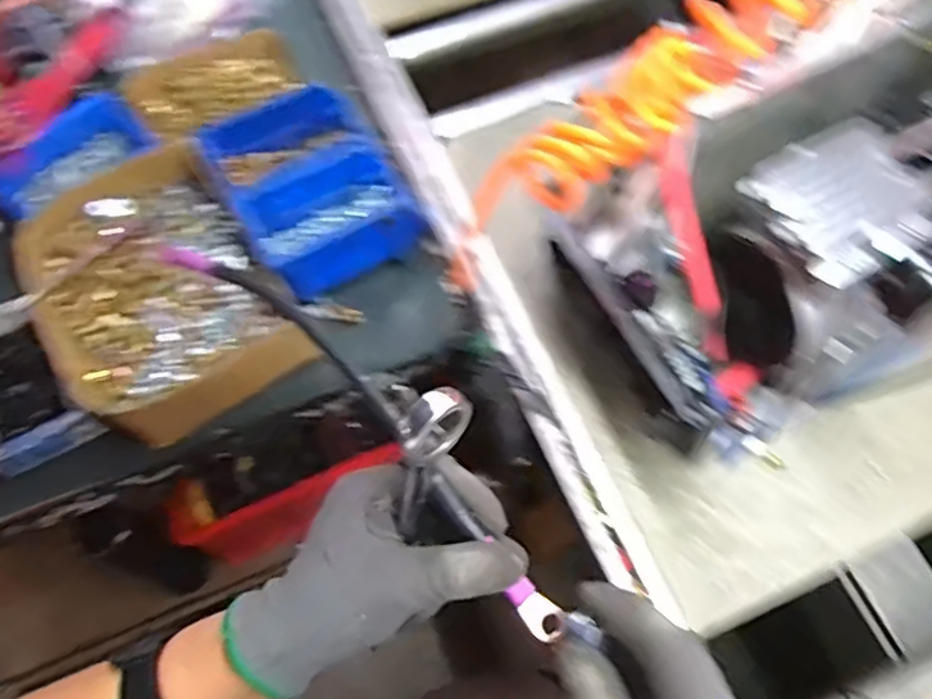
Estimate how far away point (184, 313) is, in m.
0.64
